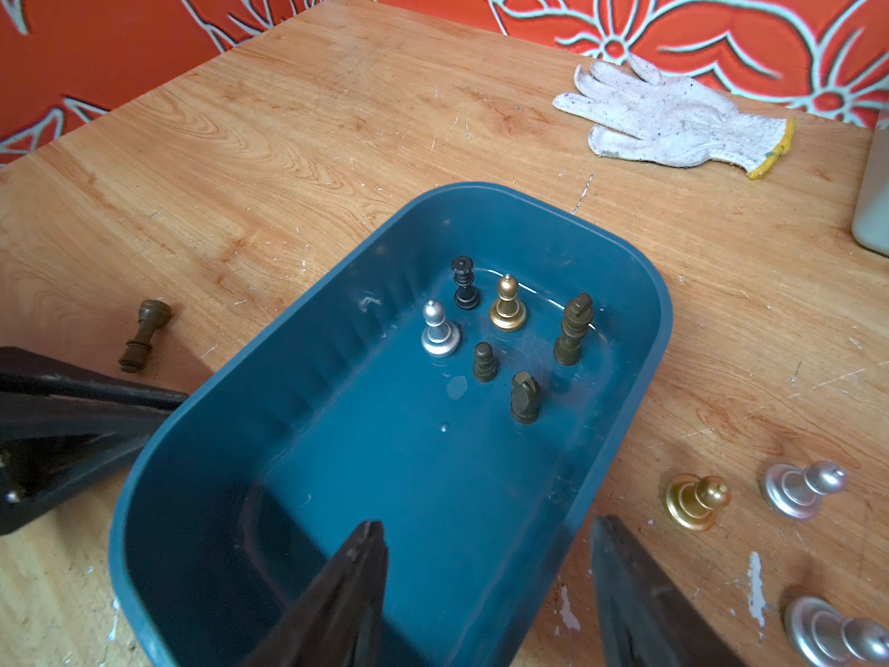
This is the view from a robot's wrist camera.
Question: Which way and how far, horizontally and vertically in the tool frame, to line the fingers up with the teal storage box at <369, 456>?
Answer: 7.0 centimetres left, 7.2 centimetres down

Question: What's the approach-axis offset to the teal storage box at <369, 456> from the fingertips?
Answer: 9.9 centimetres

